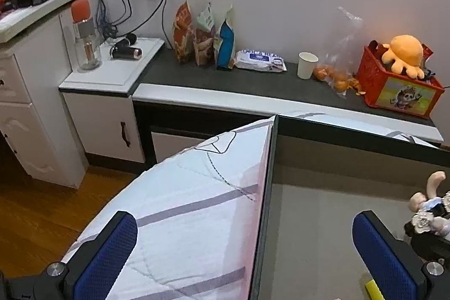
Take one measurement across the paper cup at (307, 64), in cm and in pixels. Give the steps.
Real size ~ 10.6 cm
Edges: (306, 79), (308, 52)
Size in pixels = sqrt((308 - 306)**2 + (79 - 52)**2) = 27 px
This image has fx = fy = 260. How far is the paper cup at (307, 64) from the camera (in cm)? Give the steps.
Distance from the camera = focal length * real size / size in pixels = 260 * 10.6 / 27 = 102.1 cm
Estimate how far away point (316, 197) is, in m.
0.215
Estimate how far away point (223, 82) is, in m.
0.898
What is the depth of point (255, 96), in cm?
86.0
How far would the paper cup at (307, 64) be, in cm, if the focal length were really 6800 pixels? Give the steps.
Distance from the camera = focal length * real size / size in pixels = 6800 * 10.6 / 27 = 2669.6 cm
